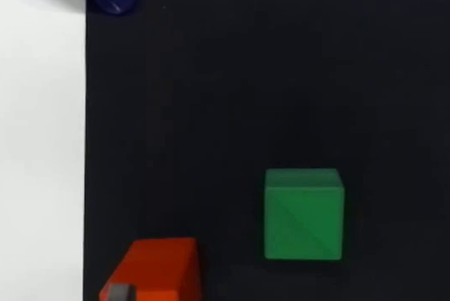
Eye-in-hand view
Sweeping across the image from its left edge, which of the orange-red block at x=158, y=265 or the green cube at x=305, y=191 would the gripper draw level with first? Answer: The orange-red block.
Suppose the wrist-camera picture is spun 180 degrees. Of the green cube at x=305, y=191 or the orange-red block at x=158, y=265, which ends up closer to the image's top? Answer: The orange-red block.
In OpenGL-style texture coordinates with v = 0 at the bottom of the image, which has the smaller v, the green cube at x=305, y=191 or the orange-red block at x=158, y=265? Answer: The orange-red block.
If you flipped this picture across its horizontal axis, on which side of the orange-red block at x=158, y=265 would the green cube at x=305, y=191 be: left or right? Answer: Right.
